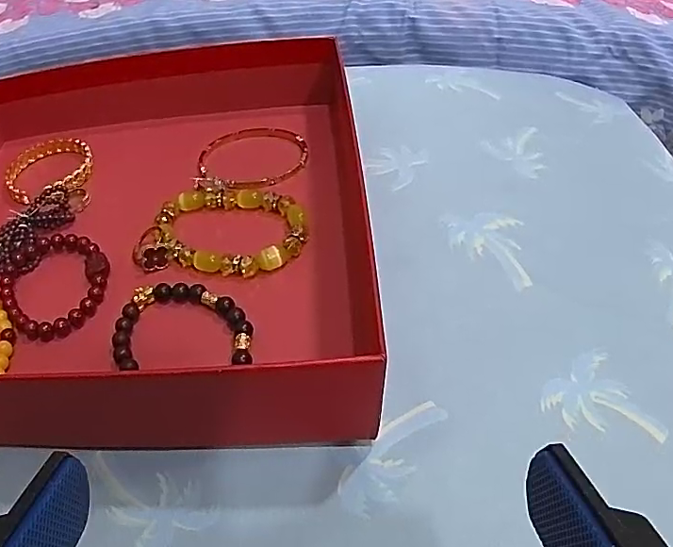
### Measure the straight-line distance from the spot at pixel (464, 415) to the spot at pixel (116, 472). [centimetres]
13.0 centimetres

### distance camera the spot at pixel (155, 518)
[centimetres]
18.2 centimetres

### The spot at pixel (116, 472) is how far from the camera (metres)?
0.194 metres

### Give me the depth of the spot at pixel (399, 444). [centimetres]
20.2 centimetres

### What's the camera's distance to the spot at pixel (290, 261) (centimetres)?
26.5 centimetres

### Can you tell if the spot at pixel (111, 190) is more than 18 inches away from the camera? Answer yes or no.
no

